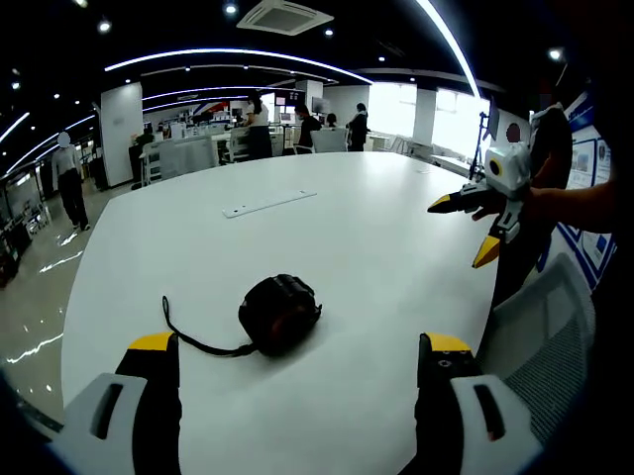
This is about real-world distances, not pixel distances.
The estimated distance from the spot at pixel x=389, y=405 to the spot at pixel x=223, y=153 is 358 cm.
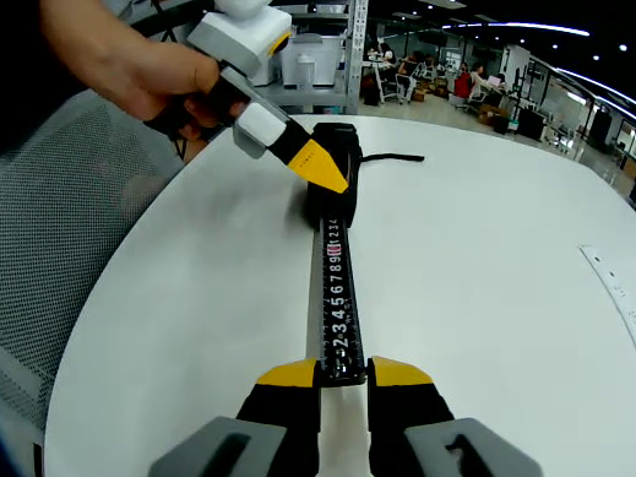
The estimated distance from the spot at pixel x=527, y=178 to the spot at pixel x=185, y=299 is 55 cm.
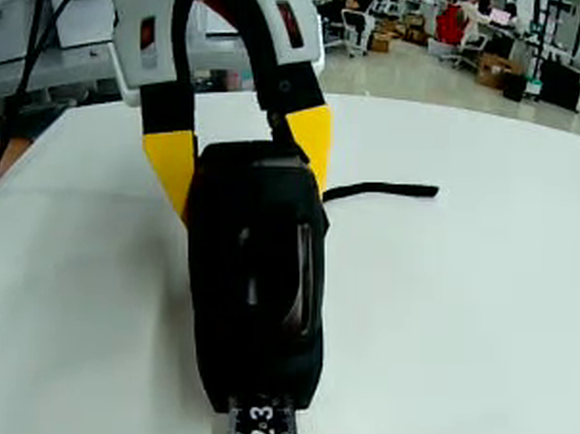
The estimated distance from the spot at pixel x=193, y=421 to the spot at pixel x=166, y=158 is 11 cm.
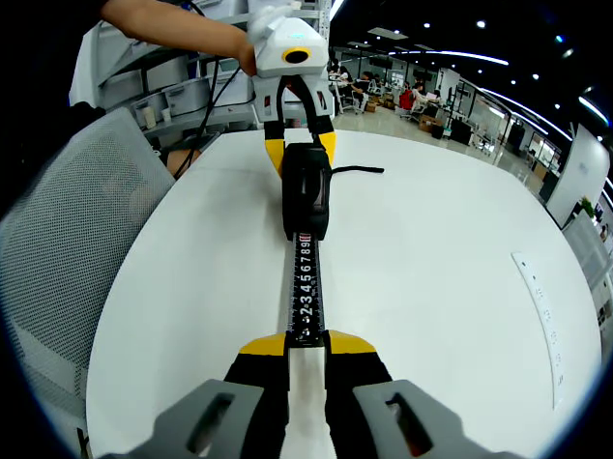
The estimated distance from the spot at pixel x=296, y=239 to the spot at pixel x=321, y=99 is 17 cm.
